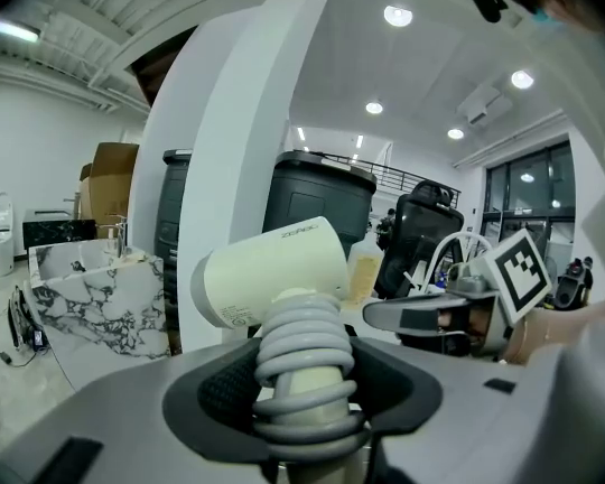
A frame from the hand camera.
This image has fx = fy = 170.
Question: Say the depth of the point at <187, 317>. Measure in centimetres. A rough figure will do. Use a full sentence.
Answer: From the viewpoint of this photo, the point at <187, 317> is 54 cm away.

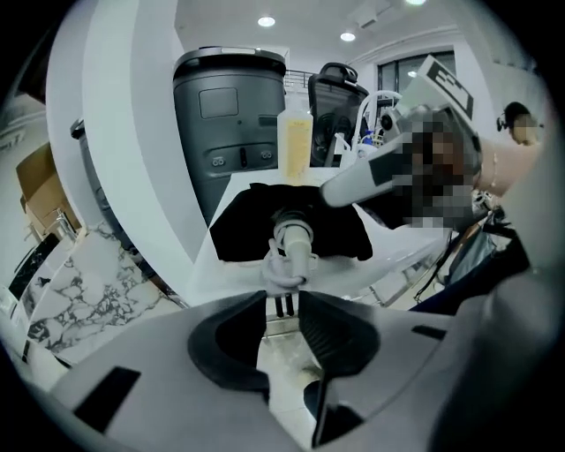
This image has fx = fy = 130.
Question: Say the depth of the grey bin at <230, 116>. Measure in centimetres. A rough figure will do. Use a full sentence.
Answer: From the viewpoint of this photo, the grey bin at <230, 116> is 45 cm away.

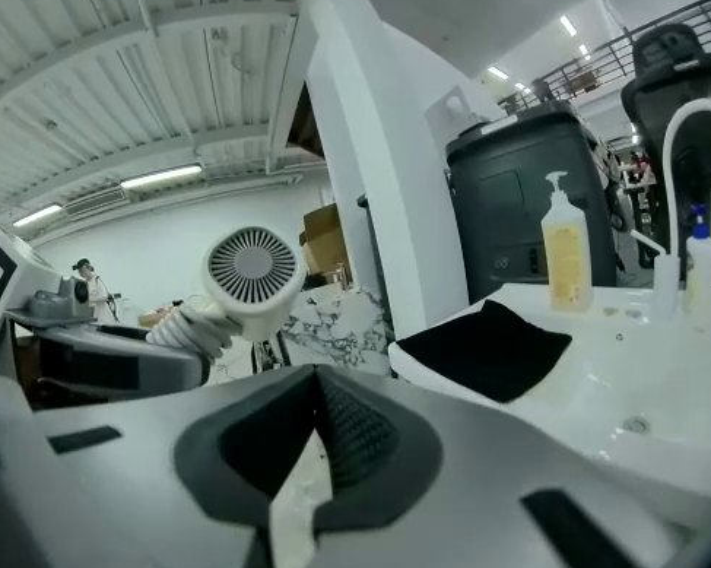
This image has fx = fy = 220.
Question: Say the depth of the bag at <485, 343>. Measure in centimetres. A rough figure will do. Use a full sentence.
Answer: From the viewpoint of this photo, the bag at <485, 343> is 42 cm away.

